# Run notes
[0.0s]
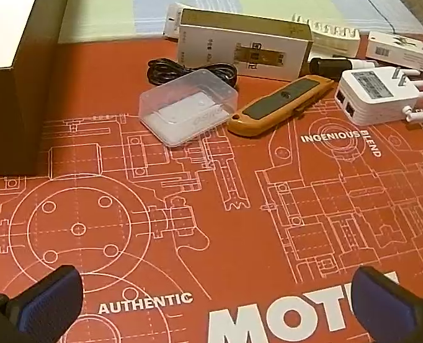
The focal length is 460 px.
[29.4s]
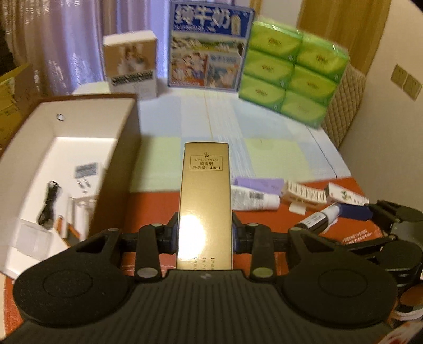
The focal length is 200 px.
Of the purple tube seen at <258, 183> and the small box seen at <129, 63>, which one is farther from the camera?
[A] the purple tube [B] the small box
[B] the small box
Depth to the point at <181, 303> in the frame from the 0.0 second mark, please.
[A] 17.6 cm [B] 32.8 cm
[B] 32.8 cm
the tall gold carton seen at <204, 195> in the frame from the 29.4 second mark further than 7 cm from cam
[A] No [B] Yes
[B] Yes
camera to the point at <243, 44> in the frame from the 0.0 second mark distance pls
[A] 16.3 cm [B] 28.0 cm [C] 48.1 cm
[C] 48.1 cm
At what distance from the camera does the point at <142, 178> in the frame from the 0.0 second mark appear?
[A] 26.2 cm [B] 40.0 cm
[B] 40.0 cm
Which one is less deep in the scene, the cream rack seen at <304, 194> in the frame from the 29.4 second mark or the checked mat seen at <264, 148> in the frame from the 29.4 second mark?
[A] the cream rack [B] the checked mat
[A] the cream rack
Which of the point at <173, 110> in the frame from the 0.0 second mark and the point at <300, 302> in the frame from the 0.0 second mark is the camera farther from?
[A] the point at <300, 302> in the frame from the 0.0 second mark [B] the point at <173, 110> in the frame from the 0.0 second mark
[B] the point at <173, 110> in the frame from the 0.0 second mark
